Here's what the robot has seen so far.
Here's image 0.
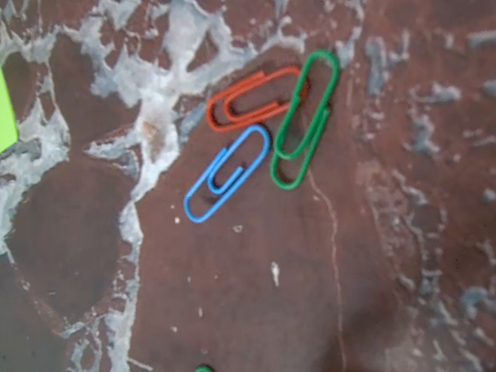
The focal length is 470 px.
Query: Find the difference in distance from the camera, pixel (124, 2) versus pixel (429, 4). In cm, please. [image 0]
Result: approx. 5.0 centimetres
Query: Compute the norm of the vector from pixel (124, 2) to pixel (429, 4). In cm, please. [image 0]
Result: approx. 8.1 centimetres
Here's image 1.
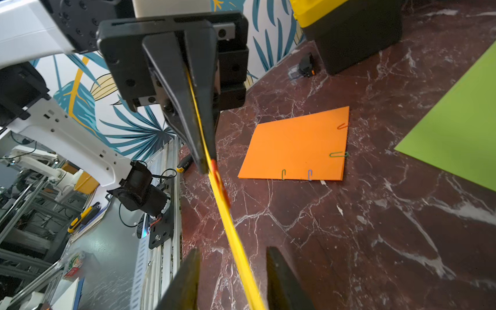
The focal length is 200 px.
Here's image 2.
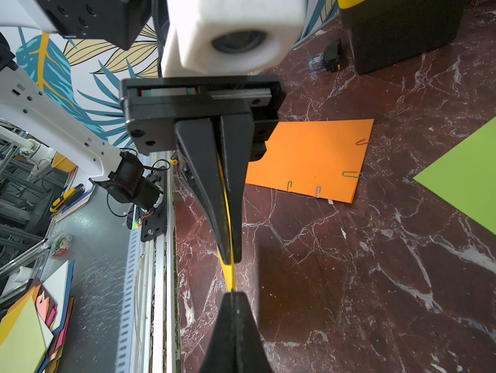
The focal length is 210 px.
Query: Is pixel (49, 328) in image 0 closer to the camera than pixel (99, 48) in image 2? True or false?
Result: true
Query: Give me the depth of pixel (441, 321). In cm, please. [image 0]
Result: approx. 8.2 centimetres
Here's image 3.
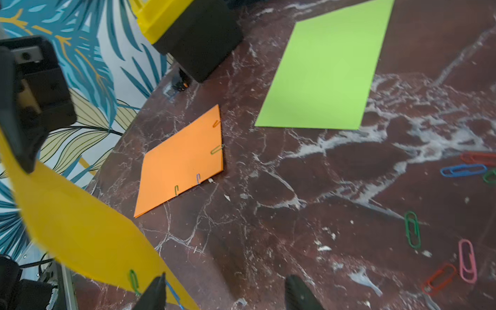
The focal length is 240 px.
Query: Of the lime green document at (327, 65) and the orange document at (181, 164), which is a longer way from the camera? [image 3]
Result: the orange document
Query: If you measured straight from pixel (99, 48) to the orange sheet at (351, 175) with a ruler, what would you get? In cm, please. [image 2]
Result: approx. 66.6 centimetres
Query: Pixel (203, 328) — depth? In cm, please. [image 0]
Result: approx. 12.4 centimetres
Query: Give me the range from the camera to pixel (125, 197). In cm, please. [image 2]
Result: approx. 42.4 centimetres
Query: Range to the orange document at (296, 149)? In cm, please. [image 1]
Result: approx. 39.5 centimetres
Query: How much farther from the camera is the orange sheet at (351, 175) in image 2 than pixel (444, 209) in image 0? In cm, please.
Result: 25.7 centimetres
